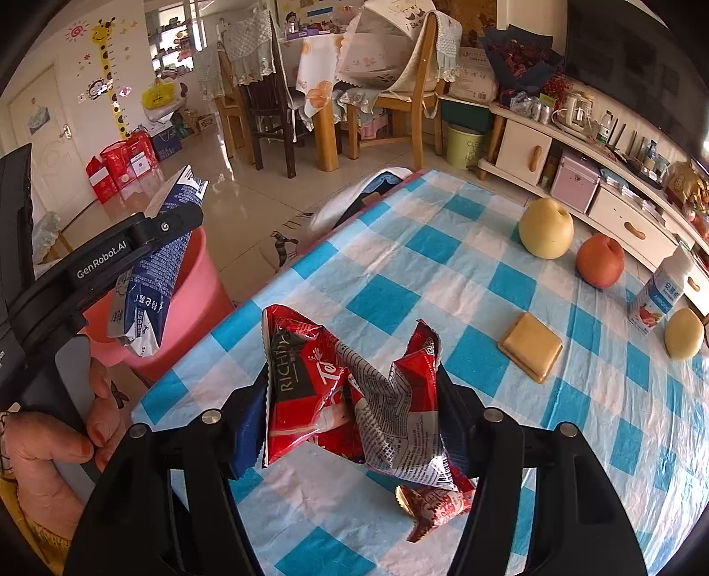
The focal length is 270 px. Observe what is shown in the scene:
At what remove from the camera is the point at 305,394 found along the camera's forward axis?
9.0 cm

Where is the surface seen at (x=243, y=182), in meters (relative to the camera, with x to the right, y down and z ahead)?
(-0.671, -0.655, 1.424)

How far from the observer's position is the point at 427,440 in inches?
3.22

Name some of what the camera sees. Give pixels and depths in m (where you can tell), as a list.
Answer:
- gold flat packet (531, 346): 0.223 m
- small red wrapper (432, 510): 0.130 m
- yellow pear (546, 227): 0.269 m
- small milk carton (660, 292)
- checked tablecloth (399, 274): 0.297 m
- crumpled red snack wrapper (350, 399): 0.095 m

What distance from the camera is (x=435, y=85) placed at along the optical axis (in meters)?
1.12

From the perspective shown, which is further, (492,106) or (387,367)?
(492,106)

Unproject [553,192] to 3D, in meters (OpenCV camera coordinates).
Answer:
(0.954, -0.490, 1.004)

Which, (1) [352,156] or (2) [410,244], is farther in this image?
(1) [352,156]

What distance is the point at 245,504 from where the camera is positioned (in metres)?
0.15

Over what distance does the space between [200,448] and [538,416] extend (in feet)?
0.83

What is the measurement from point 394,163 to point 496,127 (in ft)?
2.04

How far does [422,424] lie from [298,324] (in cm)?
6.3

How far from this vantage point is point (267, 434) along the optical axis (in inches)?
3.21

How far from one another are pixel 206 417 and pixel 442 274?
0.898 ft

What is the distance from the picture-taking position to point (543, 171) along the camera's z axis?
1.04 metres

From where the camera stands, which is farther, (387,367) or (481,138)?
(481,138)

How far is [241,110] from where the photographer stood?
4.016ft

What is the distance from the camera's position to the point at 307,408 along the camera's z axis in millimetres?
87
